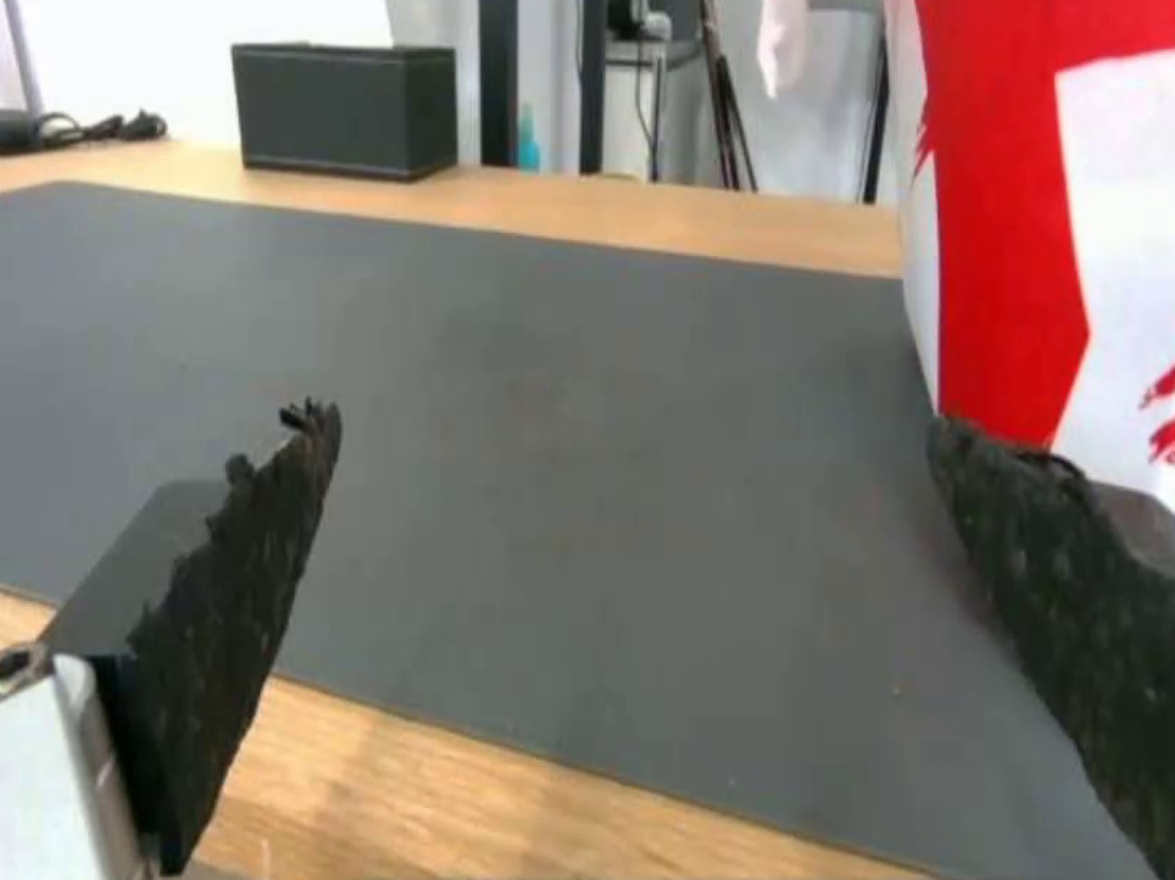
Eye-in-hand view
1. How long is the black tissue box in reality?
about 230 millimetres
